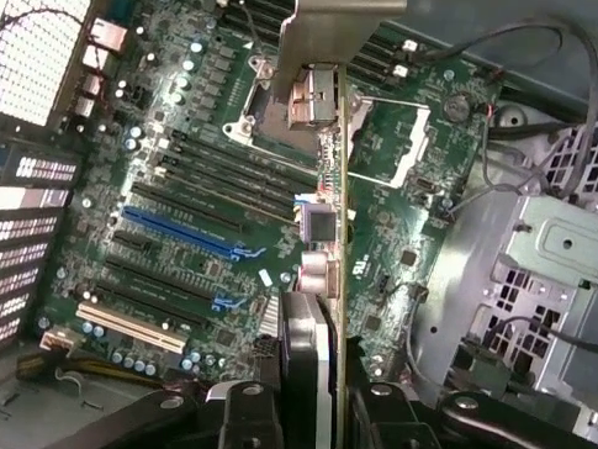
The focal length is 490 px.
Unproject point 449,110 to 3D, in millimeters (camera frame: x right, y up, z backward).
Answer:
(118, 90, -382)

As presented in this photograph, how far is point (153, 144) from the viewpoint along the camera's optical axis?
14.57 inches

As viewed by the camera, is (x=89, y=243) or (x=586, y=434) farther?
(x=89, y=243)

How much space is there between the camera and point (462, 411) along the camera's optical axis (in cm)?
10.2

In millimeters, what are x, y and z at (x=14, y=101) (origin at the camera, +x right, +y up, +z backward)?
(-172, 74, -282)

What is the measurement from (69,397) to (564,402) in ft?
1.076

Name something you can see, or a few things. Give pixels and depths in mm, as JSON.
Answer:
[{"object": "green motherboard", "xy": [405, 230], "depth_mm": 390}, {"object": "gpu", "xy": [333, 217], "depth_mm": 137}, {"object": "drive cage", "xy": [577, 267], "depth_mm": 319}]

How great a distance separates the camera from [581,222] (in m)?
0.317

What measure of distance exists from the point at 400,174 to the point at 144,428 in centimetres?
27.5

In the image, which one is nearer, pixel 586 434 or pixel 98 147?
pixel 586 434

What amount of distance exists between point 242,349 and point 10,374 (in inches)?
6.42

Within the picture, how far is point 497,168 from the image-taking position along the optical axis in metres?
0.408

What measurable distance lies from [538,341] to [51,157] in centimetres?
35.3

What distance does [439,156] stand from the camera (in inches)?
15.29

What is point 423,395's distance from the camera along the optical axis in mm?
401

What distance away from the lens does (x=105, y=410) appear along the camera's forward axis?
12.77 inches

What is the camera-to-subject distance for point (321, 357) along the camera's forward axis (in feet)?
0.404

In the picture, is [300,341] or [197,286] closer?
[300,341]
